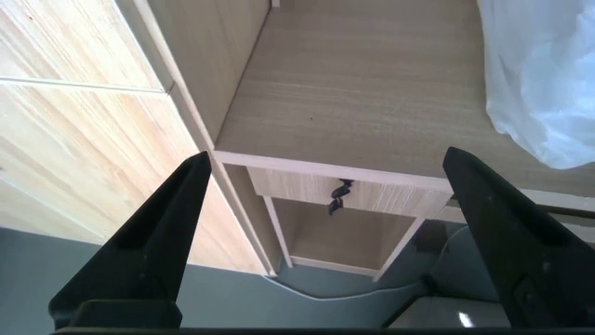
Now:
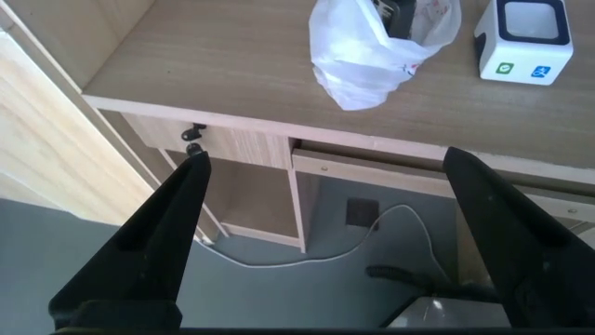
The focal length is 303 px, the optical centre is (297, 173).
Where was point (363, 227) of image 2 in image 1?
[432, 251]
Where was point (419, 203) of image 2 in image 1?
hidden
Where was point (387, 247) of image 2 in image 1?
[461, 271]
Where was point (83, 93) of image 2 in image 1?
[216, 149]
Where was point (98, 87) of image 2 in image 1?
[231, 141]
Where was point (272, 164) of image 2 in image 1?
[411, 213]
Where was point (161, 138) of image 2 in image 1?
[283, 189]
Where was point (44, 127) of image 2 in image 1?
[148, 181]
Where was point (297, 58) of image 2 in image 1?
[455, 99]
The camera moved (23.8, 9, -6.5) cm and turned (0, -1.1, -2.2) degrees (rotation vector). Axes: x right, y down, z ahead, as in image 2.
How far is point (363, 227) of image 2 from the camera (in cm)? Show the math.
Same point in image 1: (432, 251)
Lens distortion: small
Without the rotation = (432, 251) rotated by (0, 1.1, 2.2) degrees = (436, 257)
Shift in x = 436 - 363 = 73 px
Pixels from centre = 436 - 297 = 139 px
Depth = (focal length * move right - pixels from centre * move ahead) / shift = (303 * 23.8 - 139 * (-6.5)) / 73 = (7211.4 - (-903.5)) / 73 = 8114.9 / 73 = 111.2 cm
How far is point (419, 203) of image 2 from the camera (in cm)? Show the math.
Same point in image 1: hidden, so can't triangulate
Depth by eye: about 113.0 cm
